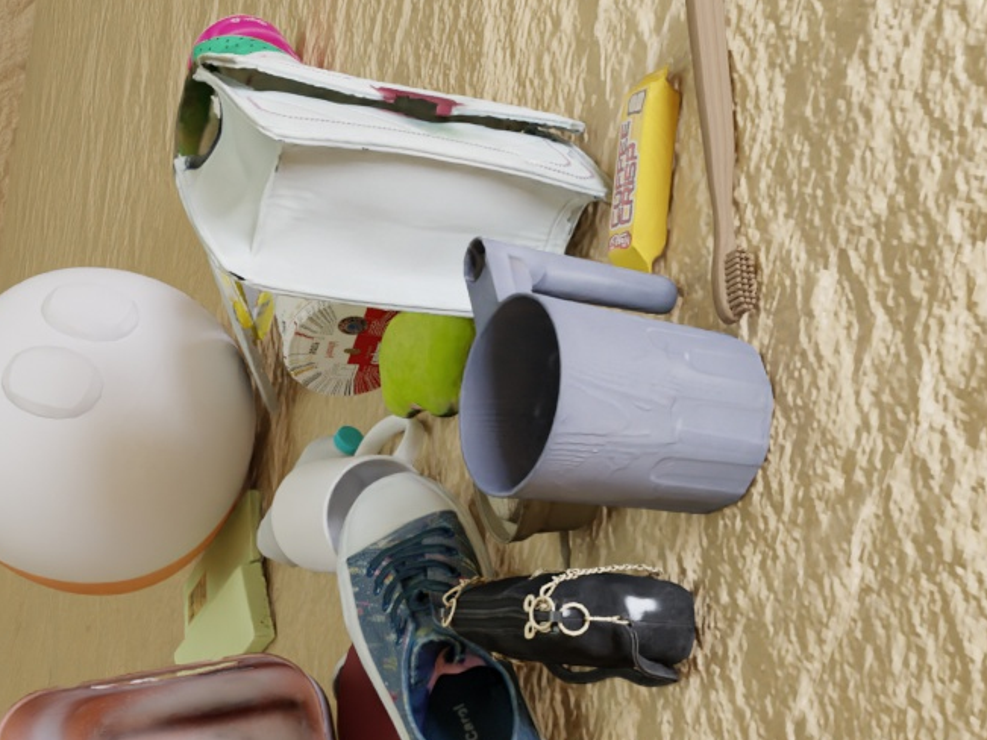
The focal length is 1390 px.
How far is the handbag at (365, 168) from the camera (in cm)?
70.5
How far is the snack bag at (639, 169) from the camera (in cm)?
65.3
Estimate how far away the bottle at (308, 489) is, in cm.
96.5
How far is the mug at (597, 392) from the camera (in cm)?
59.0
